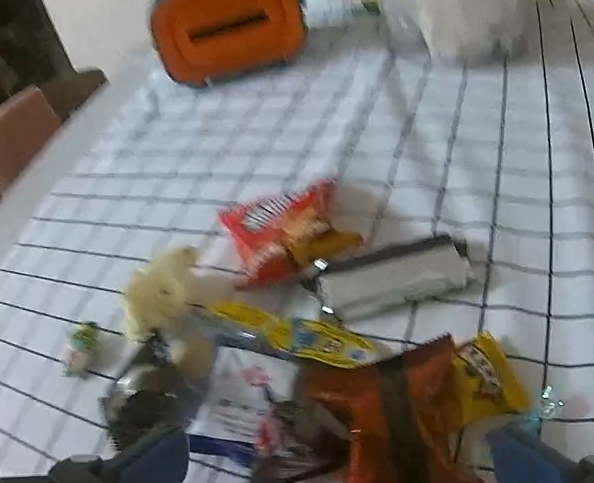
The point at (58, 82) vs the point at (29, 379): is the first one nearer the camera? Answer yes or no.
no
camera distance: the point at (301, 93) less than the point at (511, 348)? Answer yes or no.
no
The point at (391, 89) is it farther from camera than the point at (461, 455)? Answer yes or no.
yes
Looking at this photo, what's the depth of the point at (360, 50)? (in metres)
I'd estimate 0.635 meters.
how far is the point at (360, 50) from the point at (461, 455) in real life
(in metres)
Close to 0.533 meters.
How far is the point at (511, 348) away from the point at (391, 89)? (in metres)
Estimated: 0.348 meters.
